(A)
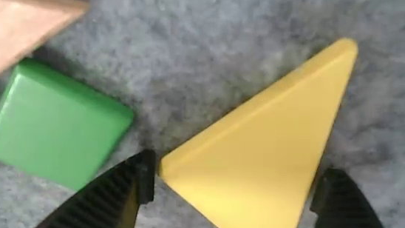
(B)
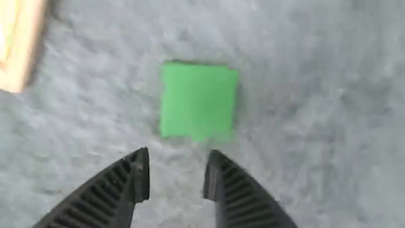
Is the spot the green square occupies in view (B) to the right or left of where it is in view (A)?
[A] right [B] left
[A] right
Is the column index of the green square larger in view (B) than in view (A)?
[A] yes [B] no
[A] yes
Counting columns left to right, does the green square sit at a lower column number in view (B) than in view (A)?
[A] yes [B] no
[B] no
